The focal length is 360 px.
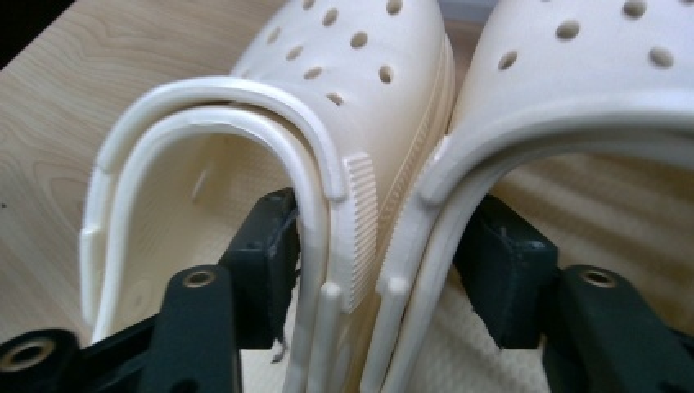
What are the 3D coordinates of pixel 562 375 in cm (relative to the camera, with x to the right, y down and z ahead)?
(3.9, 3.3, 6.4)

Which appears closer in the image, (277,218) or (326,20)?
(277,218)

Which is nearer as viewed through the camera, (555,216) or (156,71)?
(555,216)

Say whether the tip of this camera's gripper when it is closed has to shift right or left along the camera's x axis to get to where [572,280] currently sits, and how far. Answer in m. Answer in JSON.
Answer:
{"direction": "right", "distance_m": 0.033}

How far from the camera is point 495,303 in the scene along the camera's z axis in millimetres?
75

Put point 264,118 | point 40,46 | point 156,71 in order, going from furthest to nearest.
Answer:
point 40,46, point 156,71, point 264,118

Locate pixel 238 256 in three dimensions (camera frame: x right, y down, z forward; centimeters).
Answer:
(-2.2, 1.2, 7.1)

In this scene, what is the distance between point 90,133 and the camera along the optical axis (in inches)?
10.01

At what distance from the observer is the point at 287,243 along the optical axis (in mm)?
80

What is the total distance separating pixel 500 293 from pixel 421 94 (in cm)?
6.9

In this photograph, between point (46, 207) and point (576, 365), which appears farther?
point (46, 207)

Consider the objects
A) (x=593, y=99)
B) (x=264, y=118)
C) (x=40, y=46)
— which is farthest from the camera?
(x=40, y=46)

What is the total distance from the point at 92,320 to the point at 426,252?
9.5cm

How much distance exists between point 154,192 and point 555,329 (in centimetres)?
11.7

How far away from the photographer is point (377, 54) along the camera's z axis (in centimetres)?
11.0

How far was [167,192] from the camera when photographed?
0.418 feet

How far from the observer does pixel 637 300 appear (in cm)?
6.1

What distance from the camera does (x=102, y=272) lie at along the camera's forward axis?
0.113 metres

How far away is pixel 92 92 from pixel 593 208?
339 millimetres

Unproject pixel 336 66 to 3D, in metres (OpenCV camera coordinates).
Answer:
(-0.003, -0.039, 0.107)

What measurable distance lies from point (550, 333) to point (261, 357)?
12.3 cm

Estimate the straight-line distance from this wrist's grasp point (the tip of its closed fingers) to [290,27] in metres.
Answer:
0.089

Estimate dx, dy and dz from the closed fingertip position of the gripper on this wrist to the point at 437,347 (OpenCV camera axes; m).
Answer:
(0.027, 0.054, 0.028)

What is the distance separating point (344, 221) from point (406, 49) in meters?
0.070

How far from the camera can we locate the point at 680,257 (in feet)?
0.437

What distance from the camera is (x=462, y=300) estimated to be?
0.478ft

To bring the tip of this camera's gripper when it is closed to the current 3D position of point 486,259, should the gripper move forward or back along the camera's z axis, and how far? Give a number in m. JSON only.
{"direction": "back", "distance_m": 0.034}
